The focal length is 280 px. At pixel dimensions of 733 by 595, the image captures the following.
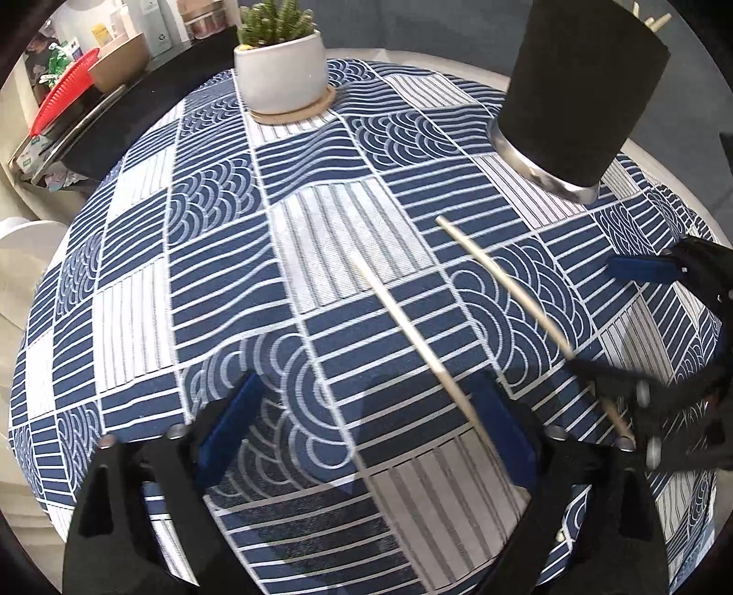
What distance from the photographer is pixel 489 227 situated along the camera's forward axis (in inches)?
5.97

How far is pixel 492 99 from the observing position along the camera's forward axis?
22.3cm

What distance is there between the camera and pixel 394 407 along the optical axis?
0.113 metres

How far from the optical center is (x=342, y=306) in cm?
13.1

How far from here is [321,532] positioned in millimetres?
89

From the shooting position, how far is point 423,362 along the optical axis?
0.395 feet

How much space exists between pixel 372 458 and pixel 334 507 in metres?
0.028

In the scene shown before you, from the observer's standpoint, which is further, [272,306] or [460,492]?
[272,306]

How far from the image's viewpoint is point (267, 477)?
9.9 cm

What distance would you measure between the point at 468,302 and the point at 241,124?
0.238 meters

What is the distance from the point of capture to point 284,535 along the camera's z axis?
8.7 centimetres

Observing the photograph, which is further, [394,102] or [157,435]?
[394,102]

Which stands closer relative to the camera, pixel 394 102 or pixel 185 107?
pixel 394 102

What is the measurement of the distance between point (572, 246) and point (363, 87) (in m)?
0.236

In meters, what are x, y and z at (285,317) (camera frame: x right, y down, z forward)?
(-0.037, 0.009, 0.129)

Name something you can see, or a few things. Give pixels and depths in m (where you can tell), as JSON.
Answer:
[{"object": "red basket", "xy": [64, 92]}, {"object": "dark shelf", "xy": [138, 119]}, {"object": "white pot", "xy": [280, 69], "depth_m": 0.150}, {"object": "black cylindrical holder", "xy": [582, 92]}]

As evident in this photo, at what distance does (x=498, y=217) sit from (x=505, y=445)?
0.131 metres

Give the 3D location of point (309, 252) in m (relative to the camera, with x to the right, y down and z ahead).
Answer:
(-0.029, -0.024, 0.143)
